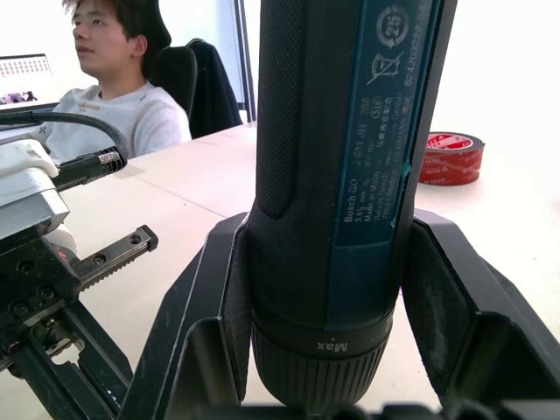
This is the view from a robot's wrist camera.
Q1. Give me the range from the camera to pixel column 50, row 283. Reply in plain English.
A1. Around 139 millimeters.

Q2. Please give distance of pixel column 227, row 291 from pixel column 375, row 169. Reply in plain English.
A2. About 35 millimeters apart.

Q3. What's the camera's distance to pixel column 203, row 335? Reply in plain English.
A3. Maybe 59 millimeters.

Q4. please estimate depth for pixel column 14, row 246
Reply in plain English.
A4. Its depth is about 134 millimeters.

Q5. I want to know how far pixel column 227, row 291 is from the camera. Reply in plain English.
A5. 62 millimeters or so.

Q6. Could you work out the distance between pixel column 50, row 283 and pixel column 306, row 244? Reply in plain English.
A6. ~124 millimeters

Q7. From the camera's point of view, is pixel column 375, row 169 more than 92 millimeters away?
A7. no

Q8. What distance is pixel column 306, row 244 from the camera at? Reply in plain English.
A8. Around 68 millimeters.

